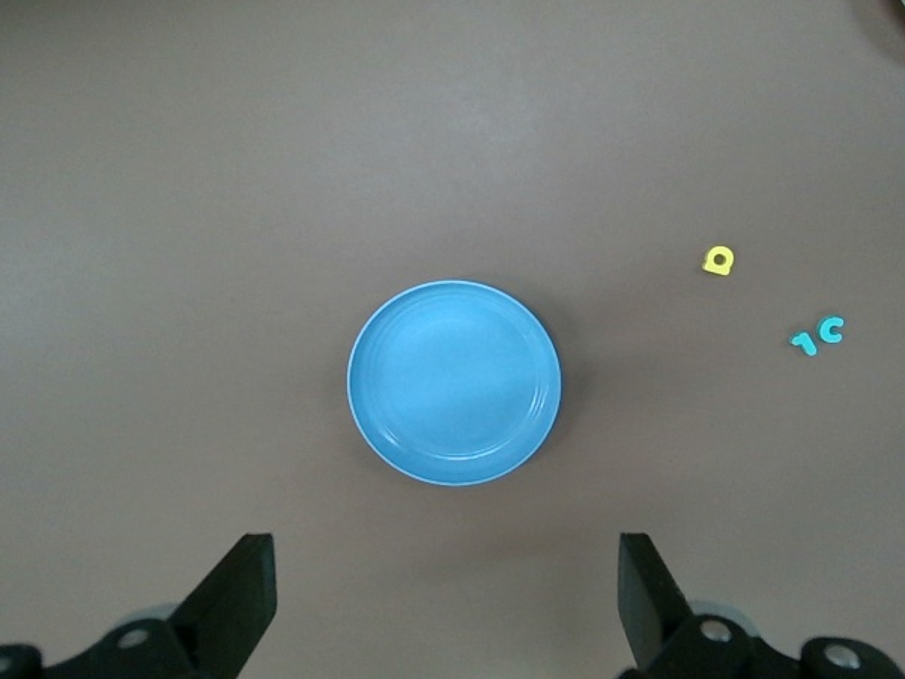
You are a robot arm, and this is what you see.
* **the blue plate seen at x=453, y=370 forward distance from tips along the approach axis:** 39.3 centimeters
